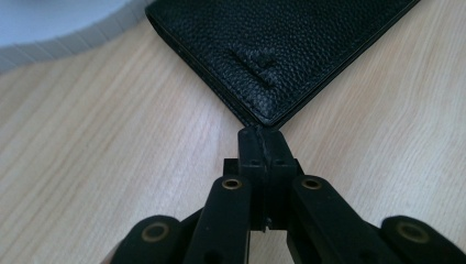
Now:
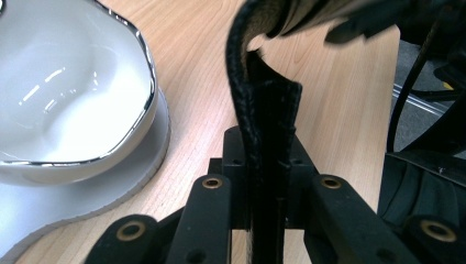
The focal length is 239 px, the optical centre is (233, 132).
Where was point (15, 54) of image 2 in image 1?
out of view
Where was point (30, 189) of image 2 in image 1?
out of view
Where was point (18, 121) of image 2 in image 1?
out of view
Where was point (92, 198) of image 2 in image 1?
[59, 22]
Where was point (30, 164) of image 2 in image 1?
out of view
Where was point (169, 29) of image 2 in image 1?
out of view
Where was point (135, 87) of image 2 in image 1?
out of view
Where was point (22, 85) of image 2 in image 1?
out of view
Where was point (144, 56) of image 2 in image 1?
out of view
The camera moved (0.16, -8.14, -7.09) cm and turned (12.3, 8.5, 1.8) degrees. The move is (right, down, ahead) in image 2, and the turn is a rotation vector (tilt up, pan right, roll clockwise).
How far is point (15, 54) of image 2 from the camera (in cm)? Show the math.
Same point in image 1: out of view, so can't triangulate
Depth ≈ 16.7 cm
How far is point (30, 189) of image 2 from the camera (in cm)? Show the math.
Same point in image 1: out of view, so can't triangulate
Depth ≈ 18.5 cm
